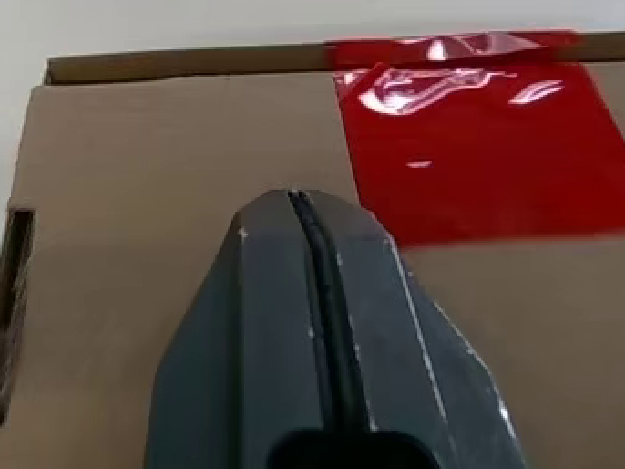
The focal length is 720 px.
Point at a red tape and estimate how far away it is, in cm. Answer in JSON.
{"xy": [481, 141], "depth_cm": 11.4}
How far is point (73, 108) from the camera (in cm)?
11.9
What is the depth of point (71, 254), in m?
0.102
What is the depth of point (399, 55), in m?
0.128
